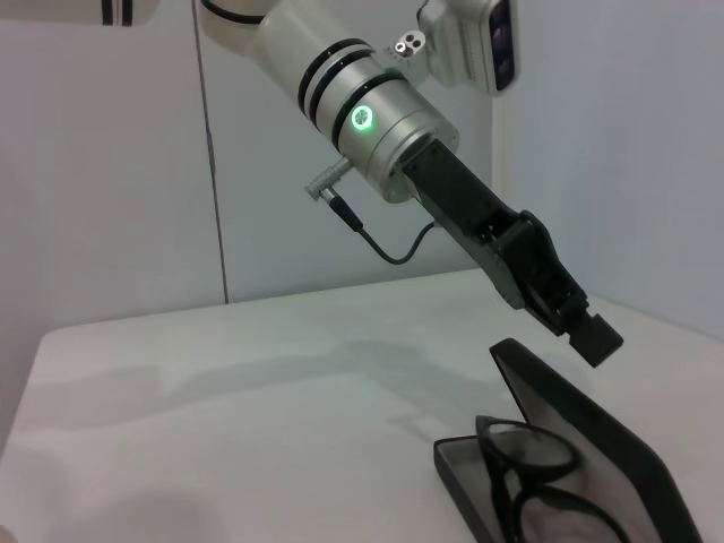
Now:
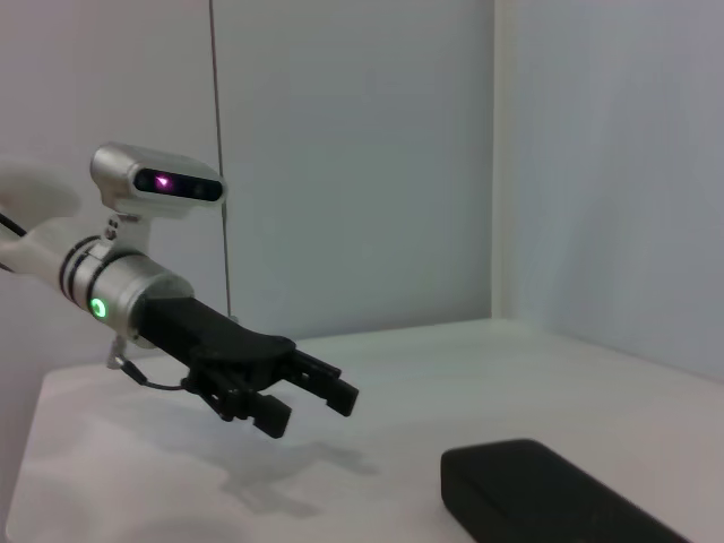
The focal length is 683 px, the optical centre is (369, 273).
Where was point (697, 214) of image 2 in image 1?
[695, 163]
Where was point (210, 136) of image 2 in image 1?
[194, 89]
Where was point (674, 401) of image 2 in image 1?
[665, 357]
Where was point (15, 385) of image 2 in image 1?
[14, 345]
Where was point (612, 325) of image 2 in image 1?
[609, 275]
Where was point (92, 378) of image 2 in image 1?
[87, 338]
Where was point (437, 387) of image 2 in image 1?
[427, 344]
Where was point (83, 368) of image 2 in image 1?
[79, 327]
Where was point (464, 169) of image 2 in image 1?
[462, 113]
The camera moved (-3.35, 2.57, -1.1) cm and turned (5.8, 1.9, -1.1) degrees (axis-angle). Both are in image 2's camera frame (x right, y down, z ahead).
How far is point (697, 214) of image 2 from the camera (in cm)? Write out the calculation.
In image 1: (695, 163)
Lens distortion: small
With the camera's turn undone = (695, 163) rotated by (-5.8, -1.9, 1.1) degrees = (666, 240)
Shift in x = 666 − 697 = -31 px
Pixels from centre = 666 − 369 = 297 px
Depth = (focal length × move right − pixels from centre × move ahead) / shift = (683 × (-3.35) − 297 × (-1.1)) / (-31) = (-2288.05 − (-326.7)) / (-31) = -1961.35 / (-31) = 63.3 cm
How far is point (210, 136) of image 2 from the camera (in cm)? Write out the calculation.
In image 1: (194, 89)
Lens distortion: small
With the camera's turn undone = (194, 89) rotated by (-5.8, -1.9, 1.1) degrees = (177, 157)
Shift in x = 177 − 210 = -33 px
Pixels from centre = 177 − 369 = -192 px
Depth = (focal length × move right − pixels from centre × move ahead) / shift = (683 × (-3.35) − (-192) × (-1.1)) / (-33) = (-2288.05 − 211.2) / (-33) = -2499.25 / (-33) = 75.7 cm
